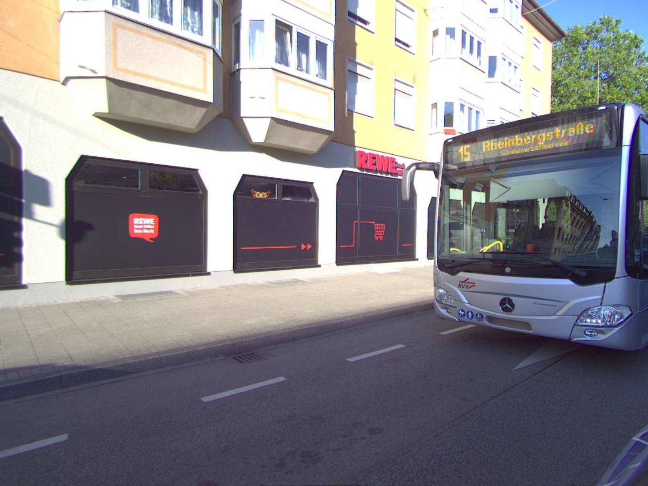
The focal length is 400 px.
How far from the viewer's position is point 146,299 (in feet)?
26.0

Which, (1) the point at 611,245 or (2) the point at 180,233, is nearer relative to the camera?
(1) the point at 611,245

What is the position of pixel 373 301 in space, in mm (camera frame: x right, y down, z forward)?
(1001, 1140, 8149)

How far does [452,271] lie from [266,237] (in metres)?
6.25

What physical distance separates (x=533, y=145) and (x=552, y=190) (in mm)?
589

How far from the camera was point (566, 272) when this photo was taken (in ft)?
15.2

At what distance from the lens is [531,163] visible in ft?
16.5

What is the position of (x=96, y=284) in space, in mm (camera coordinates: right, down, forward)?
(-4614, 801, 8134)

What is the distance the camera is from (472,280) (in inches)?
211

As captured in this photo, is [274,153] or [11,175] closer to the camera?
[11,175]

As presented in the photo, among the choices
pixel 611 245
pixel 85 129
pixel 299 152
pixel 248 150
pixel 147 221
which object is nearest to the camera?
pixel 611 245

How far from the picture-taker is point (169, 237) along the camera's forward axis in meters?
9.17

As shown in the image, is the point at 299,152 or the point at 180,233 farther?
the point at 299,152

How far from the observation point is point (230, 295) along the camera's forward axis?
8.48 metres

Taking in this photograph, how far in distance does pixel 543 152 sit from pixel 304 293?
555 centimetres

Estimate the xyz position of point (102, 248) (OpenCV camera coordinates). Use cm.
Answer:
(-456, 12, 826)

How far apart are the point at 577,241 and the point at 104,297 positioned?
8.06m

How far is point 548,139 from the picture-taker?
4896 millimetres

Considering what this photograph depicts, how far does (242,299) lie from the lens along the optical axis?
8.12 m

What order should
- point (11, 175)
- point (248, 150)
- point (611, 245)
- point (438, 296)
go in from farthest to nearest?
point (248, 150) → point (11, 175) → point (438, 296) → point (611, 245)

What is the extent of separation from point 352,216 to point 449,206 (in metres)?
7.16

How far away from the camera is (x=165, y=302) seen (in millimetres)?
7763

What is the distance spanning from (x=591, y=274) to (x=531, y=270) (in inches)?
24.4
